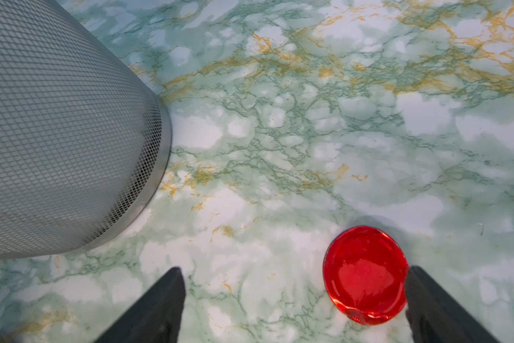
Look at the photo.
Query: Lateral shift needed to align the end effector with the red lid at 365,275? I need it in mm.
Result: right 55
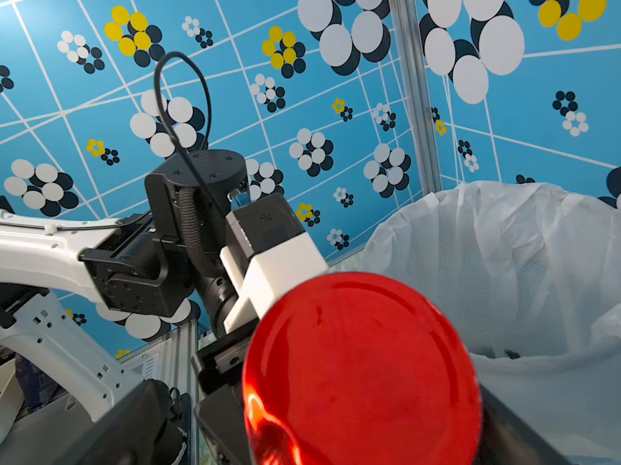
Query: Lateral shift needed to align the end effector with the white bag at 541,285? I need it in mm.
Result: right 276
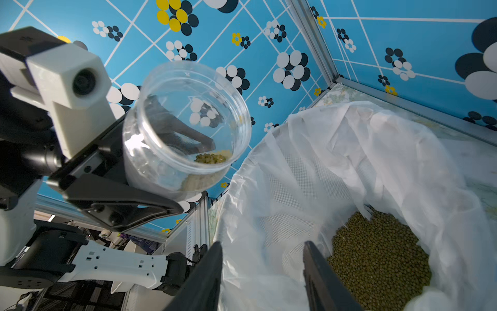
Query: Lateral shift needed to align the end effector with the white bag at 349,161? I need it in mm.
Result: right 125
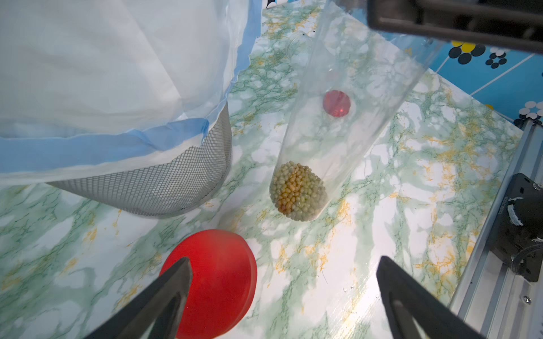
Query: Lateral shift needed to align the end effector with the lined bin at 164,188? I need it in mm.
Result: left 125
